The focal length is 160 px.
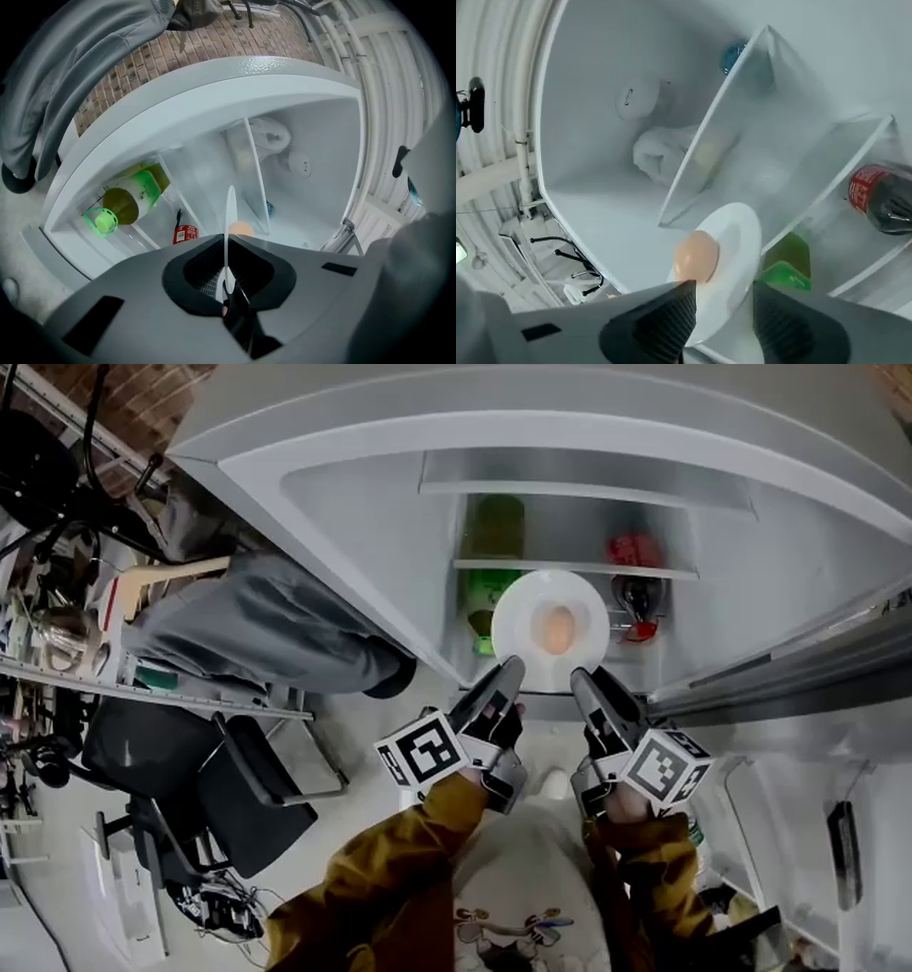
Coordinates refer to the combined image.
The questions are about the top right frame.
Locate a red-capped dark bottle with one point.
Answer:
[896,198]

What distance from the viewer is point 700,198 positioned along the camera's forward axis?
0.518m

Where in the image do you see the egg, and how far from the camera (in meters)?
(697, 257), 0.124 meters

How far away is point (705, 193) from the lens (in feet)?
1.802

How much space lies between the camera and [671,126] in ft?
1.666

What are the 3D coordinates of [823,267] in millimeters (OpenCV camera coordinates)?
(367, 226, 293)

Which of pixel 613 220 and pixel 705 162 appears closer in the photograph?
pixel 613 220

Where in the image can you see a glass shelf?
[734,141]

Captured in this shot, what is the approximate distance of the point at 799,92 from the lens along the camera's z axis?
0.309 metres

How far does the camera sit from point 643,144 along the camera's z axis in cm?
41.1

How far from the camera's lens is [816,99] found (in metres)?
0.267

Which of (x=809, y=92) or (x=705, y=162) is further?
(x=705, y=162)

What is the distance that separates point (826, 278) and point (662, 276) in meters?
0.388

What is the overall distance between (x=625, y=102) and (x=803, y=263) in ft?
1.776

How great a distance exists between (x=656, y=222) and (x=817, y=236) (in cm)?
47.4

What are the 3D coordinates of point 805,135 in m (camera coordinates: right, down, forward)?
(0.332, -0.144, 0.374)

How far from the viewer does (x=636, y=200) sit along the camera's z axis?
410mm

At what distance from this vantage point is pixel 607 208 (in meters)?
0.358

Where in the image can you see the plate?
[737,259]

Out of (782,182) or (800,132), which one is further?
(782,182)

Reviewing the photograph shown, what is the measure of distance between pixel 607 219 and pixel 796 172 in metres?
0.508
